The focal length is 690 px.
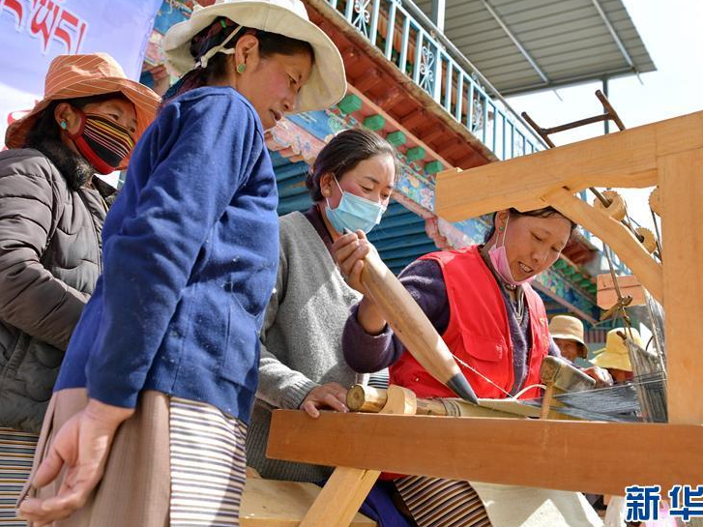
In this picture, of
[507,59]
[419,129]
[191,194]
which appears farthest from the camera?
[507,59]

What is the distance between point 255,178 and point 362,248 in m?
0.30

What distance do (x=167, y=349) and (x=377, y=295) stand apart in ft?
1.77

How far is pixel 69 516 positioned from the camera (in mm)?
980

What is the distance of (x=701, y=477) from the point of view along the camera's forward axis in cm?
92

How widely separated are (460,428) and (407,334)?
30 cm

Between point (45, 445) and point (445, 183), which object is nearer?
point (45, 445)

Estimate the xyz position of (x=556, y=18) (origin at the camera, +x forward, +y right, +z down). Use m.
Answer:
(9.12, 2.70, -3.23)

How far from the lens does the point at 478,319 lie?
1.91 meters

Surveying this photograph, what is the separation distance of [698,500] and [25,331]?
128 cm

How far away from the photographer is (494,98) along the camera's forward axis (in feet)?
24.9

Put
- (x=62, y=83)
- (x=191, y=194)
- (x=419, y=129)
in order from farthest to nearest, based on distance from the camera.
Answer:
(x=419, y=129), (x=62, y=83), (x=191, y=194)

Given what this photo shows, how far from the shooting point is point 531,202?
1403 millimetres

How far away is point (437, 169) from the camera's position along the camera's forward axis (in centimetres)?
629

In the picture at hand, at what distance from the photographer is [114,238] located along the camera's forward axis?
3.33 ft

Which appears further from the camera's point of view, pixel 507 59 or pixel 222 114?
pixel 507 59

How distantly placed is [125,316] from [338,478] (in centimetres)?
58

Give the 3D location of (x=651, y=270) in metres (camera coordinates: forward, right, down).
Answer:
(1.29, 0.56, 0.01)

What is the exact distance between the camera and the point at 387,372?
2.01 m

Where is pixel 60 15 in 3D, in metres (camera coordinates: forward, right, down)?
(3.11, -1.33, -1.13)

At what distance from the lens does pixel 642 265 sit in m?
1.30

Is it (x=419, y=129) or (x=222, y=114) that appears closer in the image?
(x=222, y=114)

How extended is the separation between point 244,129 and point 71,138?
76cm
